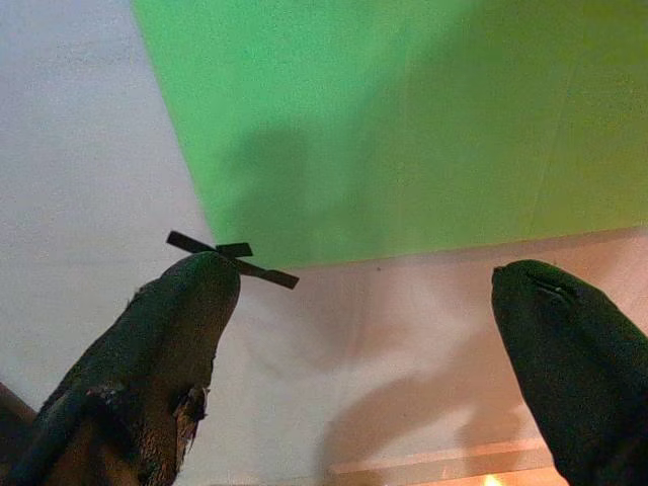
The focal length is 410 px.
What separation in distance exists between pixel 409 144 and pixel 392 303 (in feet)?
0.594

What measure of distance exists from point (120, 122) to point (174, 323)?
0.263 metres

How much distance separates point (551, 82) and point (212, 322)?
301 mm

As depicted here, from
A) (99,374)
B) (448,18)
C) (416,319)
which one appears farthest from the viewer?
(416,319)

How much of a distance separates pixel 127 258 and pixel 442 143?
0.283m

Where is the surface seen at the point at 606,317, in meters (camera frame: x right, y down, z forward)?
(0.048, 0.013, 0.071)

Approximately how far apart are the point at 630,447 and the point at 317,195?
11.38 inches

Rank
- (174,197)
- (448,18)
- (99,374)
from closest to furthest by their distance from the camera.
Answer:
(99,374)
(448,18)
(174,197)

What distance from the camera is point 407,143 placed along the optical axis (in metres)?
0.311

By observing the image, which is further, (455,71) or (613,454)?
(455,71)

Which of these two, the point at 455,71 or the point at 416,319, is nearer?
the point at 455,71

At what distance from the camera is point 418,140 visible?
0.310 m

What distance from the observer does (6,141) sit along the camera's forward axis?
286 mm

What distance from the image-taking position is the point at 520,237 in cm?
38.1

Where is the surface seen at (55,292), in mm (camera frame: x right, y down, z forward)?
(-253, 45, 381)

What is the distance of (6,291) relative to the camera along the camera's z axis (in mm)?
375

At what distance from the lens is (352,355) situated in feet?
1.599

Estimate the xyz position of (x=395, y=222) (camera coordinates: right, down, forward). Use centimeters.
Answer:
(5.8, -1.9, 35.9)

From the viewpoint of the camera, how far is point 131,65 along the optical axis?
0.861 feet

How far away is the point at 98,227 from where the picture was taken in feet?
1.115

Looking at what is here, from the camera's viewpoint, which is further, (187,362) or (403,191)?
(403,191)

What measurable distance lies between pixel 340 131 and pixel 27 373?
0.435 meters

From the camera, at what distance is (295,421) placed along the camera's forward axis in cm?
58.1
